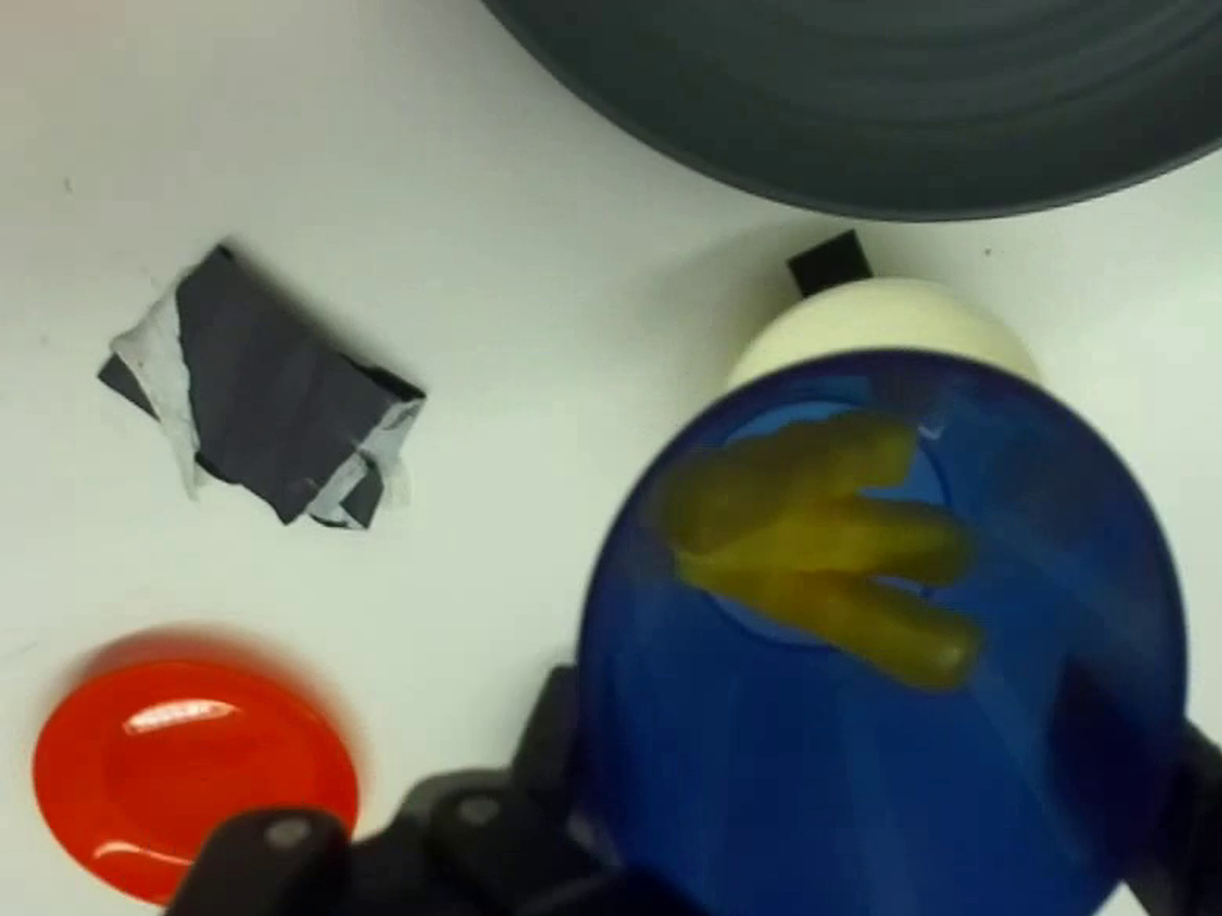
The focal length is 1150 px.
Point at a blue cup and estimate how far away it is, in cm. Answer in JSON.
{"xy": [905, 825], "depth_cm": 16.2}
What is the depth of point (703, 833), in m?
0.161
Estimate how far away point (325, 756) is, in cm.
34.8
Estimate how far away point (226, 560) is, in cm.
32.6
